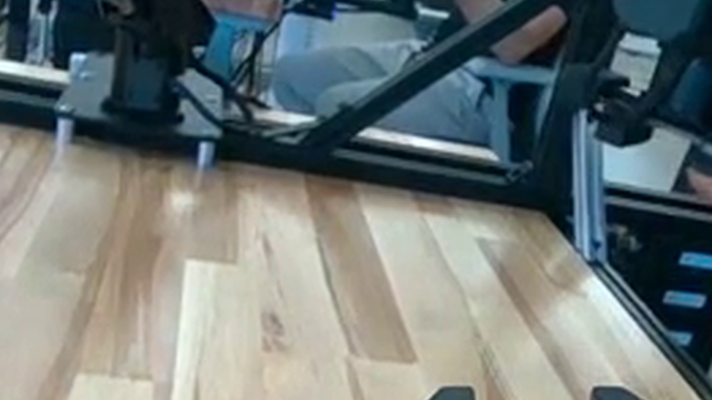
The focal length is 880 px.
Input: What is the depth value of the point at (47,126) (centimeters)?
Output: Around 74.0 centimeters.
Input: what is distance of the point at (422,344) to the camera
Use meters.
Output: Around 0.523 meters.
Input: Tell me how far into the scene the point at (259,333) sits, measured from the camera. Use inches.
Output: Around 19.5 inches.
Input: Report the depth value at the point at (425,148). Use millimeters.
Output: Around 832 millimeters.
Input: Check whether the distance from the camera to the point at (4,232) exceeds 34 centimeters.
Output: Yes.
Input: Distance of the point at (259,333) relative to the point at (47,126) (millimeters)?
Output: Around 335 millimeters.
